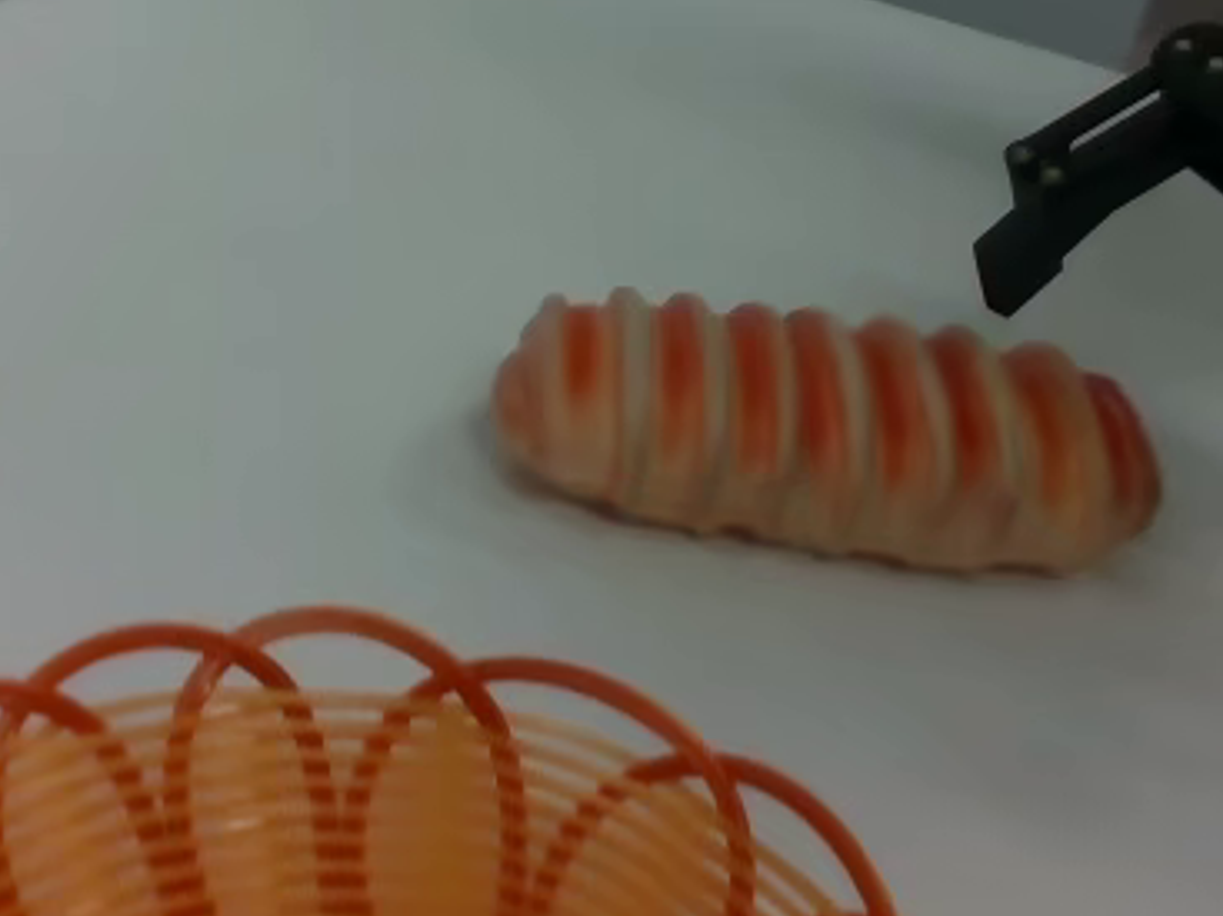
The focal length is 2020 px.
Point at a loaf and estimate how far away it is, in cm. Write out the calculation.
Location: (838, 431)
Edges: (495, 390), (1162, 477)
Apparent size = √((1162 - 495)² + (477 - 390)²) = 673 px
Physical size ≈ 14.5 cm
Distance from the camera = focal length × physical size / apparent size = 2020 × 14.5 / 673 = 43.5 cm
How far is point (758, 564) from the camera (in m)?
0.433
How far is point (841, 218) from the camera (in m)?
0.607
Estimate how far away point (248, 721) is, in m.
0.314
